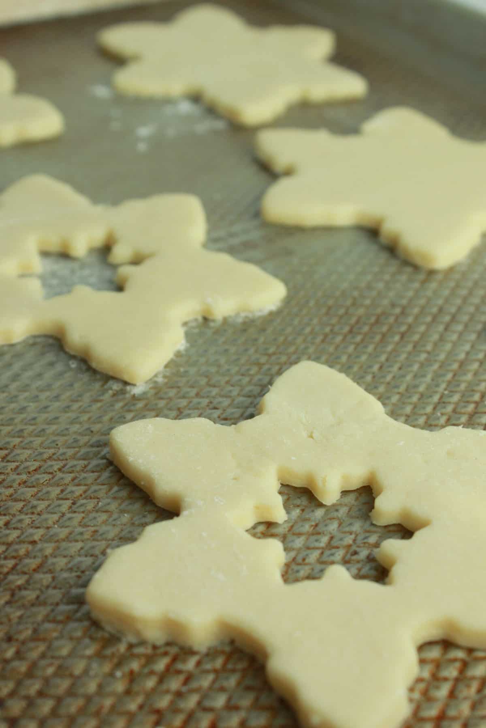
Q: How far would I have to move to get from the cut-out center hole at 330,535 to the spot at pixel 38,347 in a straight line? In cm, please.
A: 8.1
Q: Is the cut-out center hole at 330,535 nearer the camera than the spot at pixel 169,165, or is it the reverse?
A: cut-out center hole at 330,535
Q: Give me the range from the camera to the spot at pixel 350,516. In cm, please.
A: 25.6
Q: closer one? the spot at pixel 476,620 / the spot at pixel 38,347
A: spot at pixel 476,620
